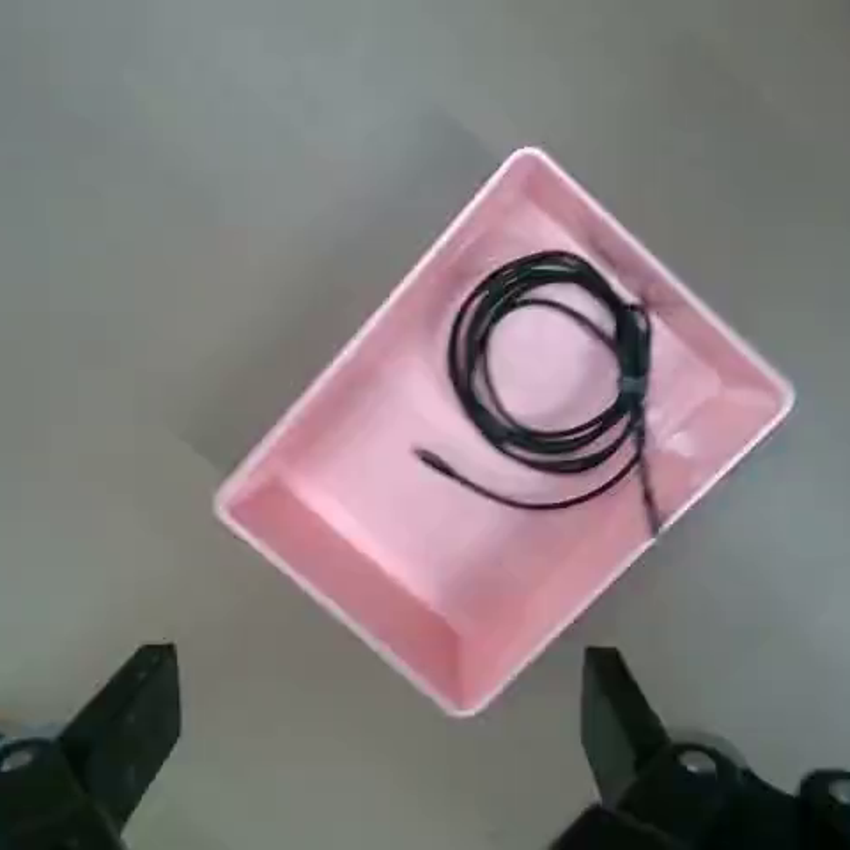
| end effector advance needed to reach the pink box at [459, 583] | 41.7 cm |
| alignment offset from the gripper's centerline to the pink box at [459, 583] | 3.4 cm right / 12.9 cm down |
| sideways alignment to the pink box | 3.4 cm right |
